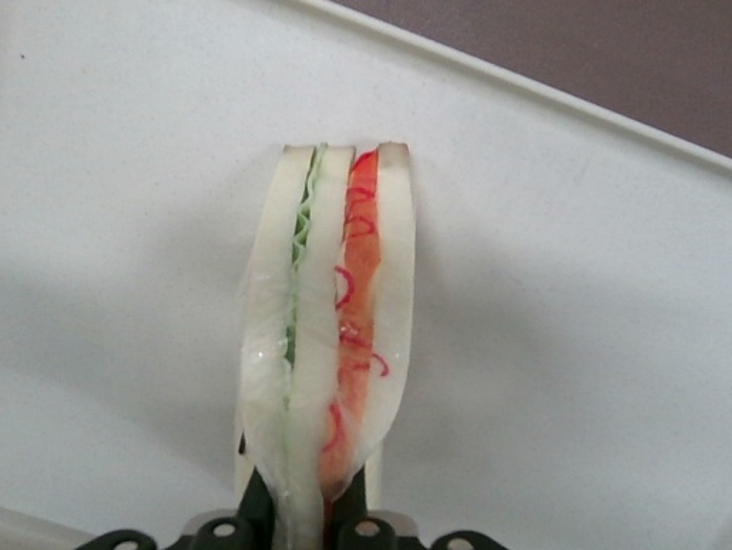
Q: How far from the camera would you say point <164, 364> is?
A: 0.229 meters
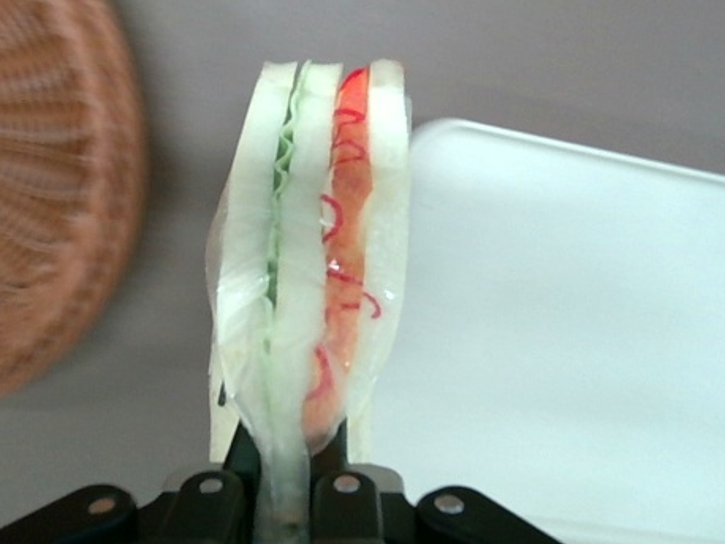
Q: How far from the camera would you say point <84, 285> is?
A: 0.289 meters
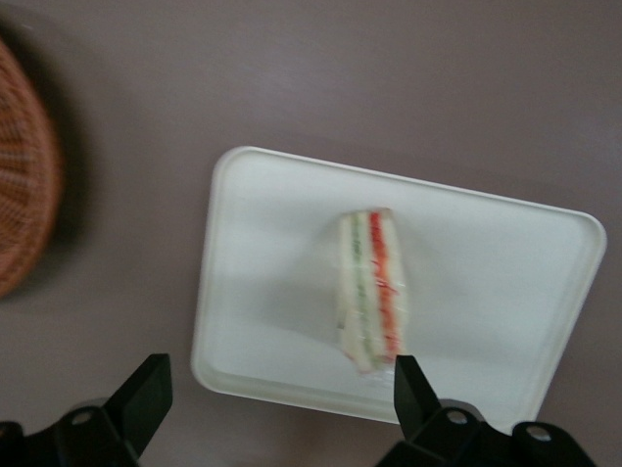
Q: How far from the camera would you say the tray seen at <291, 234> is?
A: 0.377 meters
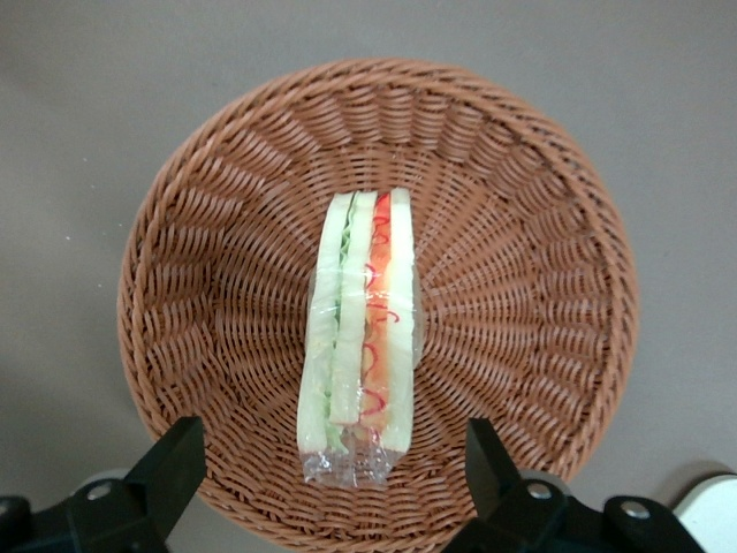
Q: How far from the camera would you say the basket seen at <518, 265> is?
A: 0.289 meters
